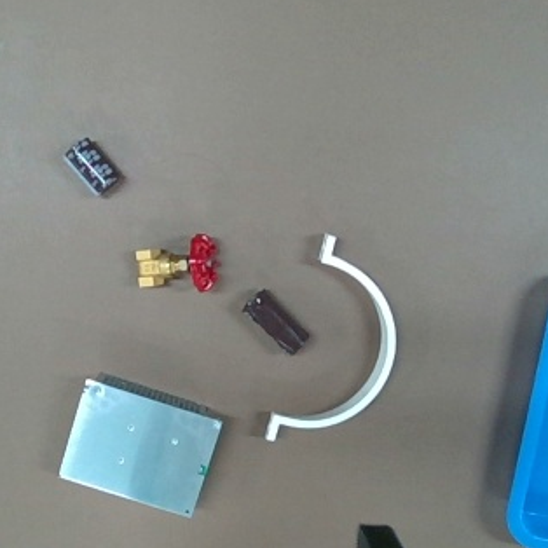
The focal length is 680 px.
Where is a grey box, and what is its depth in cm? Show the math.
Position in the image: (142, 445)
Edges: (74, 423), (209, 465)
Size in pixels = √((209 − 74)² + (465 − 423)²) = 141 px
Actual size ≈ 13.0 cm
Distance from the camera = focal length × actual size ÷ size in pixels = 680 × 13.0 ÷ 141 = 62.7 cm
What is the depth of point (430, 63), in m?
0.608
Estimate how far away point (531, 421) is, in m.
0.613
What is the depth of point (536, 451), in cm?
64.6
